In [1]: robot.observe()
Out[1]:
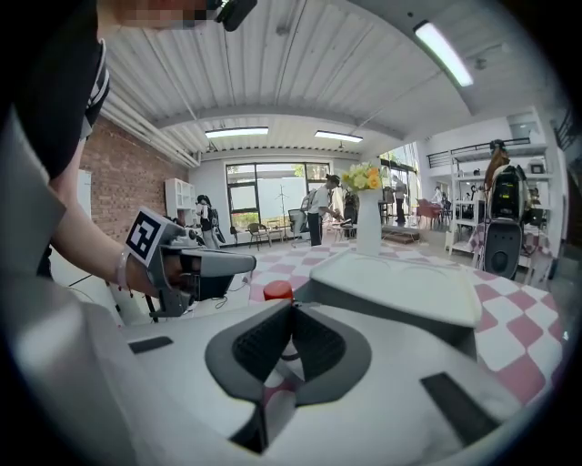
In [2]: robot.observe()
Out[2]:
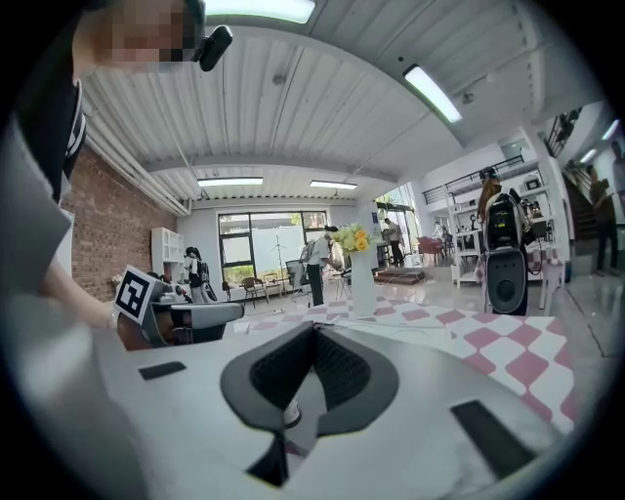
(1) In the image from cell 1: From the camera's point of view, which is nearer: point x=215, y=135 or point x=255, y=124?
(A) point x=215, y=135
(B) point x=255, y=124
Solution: (A)
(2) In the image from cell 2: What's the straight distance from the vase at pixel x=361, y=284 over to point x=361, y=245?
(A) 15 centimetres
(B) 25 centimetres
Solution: (A)
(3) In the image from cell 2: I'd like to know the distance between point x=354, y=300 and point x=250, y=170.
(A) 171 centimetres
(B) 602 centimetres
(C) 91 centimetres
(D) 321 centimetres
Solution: (D)
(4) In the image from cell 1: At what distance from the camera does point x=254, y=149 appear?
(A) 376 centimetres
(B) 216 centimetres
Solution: (A)
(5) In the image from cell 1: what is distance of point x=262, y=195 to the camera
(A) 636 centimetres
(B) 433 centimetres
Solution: (B)
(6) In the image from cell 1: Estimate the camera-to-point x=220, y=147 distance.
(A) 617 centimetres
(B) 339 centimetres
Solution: (B)
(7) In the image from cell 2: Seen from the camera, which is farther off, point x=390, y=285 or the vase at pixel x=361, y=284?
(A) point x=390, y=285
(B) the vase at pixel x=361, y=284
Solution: (A)
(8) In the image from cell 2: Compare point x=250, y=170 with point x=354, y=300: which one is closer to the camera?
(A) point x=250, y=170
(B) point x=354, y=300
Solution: (B)
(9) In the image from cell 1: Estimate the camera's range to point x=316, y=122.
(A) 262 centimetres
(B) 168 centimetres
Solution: (A)
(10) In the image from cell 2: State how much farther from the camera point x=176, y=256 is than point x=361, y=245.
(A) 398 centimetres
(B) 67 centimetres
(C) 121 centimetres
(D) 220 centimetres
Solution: (D)
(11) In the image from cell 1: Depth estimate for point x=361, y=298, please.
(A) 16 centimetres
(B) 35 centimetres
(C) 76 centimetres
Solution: (A)
